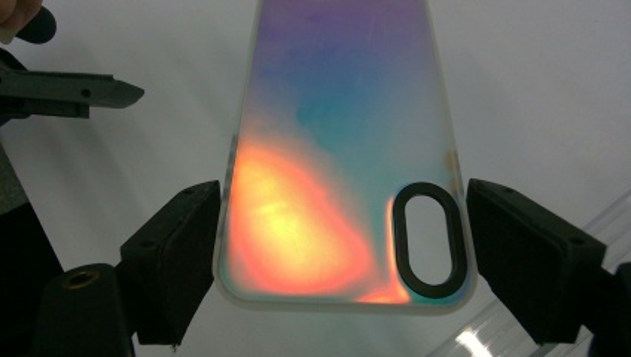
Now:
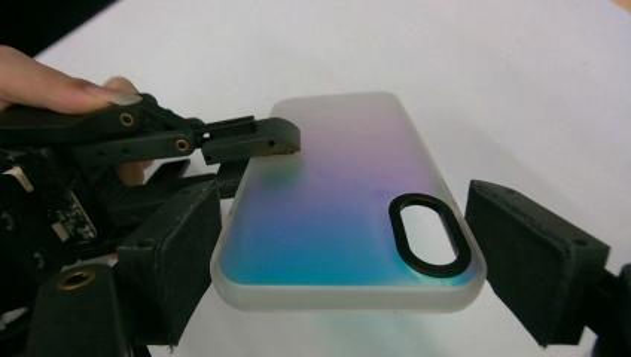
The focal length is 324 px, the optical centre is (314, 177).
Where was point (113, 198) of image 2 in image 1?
moved
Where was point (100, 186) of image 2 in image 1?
moved
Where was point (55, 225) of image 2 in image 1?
out of view
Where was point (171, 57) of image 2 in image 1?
out of view
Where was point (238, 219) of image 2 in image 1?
moved
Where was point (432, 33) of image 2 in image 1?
out of view
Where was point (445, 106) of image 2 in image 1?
hidden
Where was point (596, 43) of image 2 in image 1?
out of view
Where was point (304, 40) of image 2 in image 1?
out of view
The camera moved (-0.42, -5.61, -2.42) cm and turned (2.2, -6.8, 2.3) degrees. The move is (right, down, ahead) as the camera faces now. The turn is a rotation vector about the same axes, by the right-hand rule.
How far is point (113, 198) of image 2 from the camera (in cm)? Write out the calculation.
In image 1: it moved, so can't triangulate
Depth by eye ≈ 15.2 cm
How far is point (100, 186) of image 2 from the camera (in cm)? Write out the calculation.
In image 1: it moved, so can't triangulate
Depth by eye ≈ 14.6 cm
